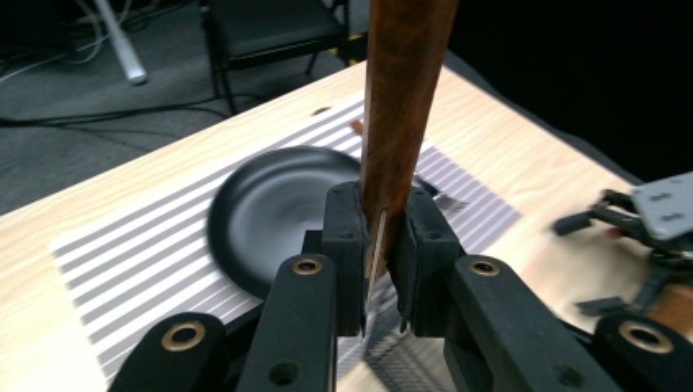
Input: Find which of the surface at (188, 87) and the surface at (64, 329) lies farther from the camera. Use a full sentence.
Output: Of the pair the surface at (188, 87) and the surface at (64, 329), the one farther out is the surface at (188, 87).
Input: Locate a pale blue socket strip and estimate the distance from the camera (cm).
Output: I don't see any pale blue socket strip in this image.
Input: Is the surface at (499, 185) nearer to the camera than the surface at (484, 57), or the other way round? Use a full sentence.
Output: Measured from the camera, the closer of the surface at (484, 57) and the surface at (499, 185) is the surface at (499, 185).
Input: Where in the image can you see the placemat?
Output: (129, 270)
